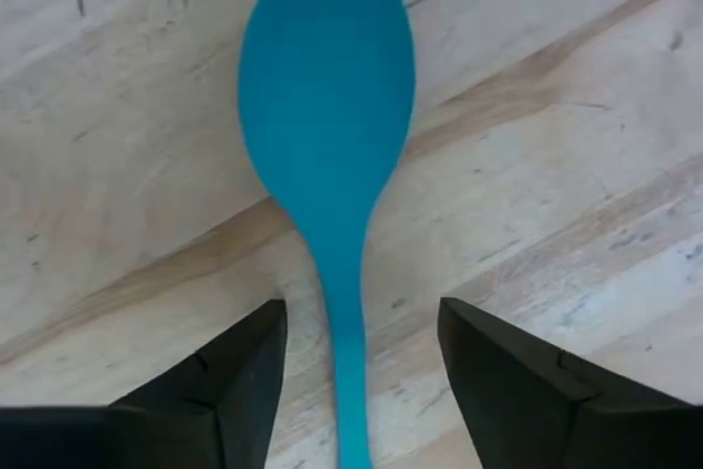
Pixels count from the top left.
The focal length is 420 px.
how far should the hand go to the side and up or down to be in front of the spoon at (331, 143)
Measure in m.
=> 0.007 to the left; 0.043 up
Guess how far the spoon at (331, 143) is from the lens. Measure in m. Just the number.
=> 0.091
